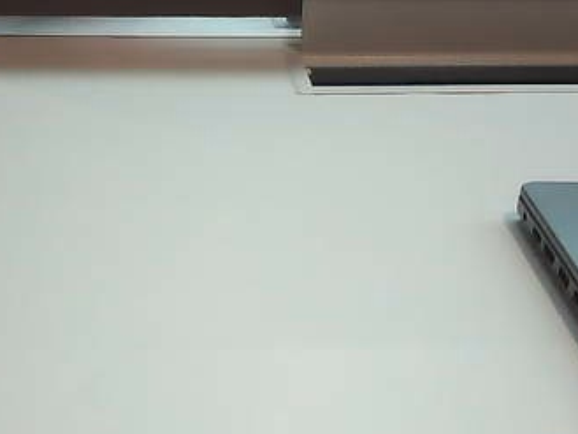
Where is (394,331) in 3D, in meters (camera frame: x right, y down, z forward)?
(0.049, 0.053, 0.373)

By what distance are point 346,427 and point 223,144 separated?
0.923 ft

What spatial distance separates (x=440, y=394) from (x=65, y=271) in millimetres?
196

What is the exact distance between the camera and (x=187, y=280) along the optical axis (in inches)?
15.82

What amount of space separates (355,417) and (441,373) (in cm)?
5.0

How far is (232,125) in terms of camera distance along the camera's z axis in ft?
1.92

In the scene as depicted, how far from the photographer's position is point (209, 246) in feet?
1.42

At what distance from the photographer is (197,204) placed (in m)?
0.47

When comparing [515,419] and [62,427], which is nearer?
[62,427]

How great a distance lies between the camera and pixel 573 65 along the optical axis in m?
0.73

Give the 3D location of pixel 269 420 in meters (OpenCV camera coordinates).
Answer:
(-0.008, 0.082, 0.316)

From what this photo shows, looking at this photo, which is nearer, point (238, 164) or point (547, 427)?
point (547, 427)

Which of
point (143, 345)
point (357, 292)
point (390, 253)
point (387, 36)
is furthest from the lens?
point (387, 36)

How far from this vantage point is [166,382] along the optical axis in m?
0.33

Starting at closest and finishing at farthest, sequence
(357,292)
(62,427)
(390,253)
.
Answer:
1. (62,427)
2. (357,292)
3. (390,253)

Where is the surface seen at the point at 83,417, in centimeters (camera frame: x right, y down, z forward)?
(-8.2, 8.0, 31.0)

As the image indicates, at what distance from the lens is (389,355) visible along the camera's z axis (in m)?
0.36

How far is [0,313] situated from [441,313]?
0.693 feet

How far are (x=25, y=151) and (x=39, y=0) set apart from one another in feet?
0.85

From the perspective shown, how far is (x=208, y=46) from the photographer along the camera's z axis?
747 millimetres

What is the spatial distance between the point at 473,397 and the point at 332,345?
6.4 cm

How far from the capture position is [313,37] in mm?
737

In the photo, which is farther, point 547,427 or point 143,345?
point 143,345
